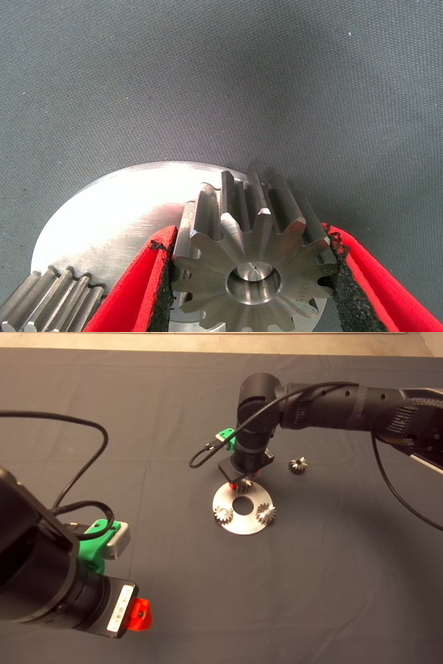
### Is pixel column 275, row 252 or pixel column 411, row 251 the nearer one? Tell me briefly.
The nearer one is pixel column 275, row 252.

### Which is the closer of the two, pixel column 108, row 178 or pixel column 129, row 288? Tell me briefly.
That would be pixel column 129, row 288.

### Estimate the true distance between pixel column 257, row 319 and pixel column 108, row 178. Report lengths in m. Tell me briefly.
Just about 0.072 m.

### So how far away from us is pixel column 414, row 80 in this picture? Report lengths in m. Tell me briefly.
It's roughly 0.096 m from the lens.

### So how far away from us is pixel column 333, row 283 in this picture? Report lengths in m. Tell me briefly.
Depth: 0.081 m.

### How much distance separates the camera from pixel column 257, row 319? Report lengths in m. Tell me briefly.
The camera is 0.083 m from pixel column 257, row 319.

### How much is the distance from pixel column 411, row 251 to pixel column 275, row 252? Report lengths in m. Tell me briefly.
Around 0.094 m, point to point.

